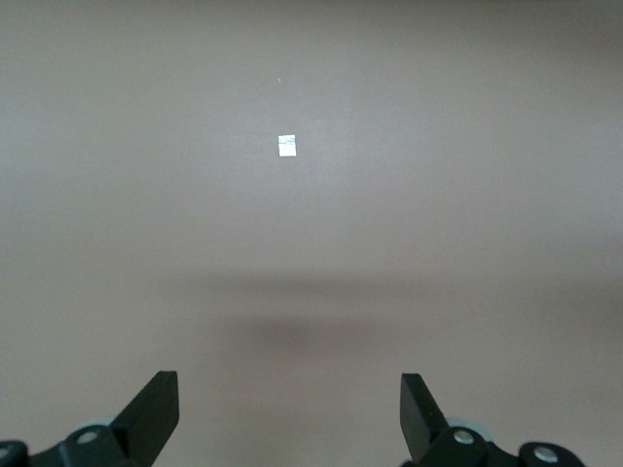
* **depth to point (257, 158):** 546 mm
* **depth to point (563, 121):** 540 mm
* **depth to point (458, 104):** 537 mm
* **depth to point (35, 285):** 567 mm
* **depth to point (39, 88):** 535 mm
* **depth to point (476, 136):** 542 mm
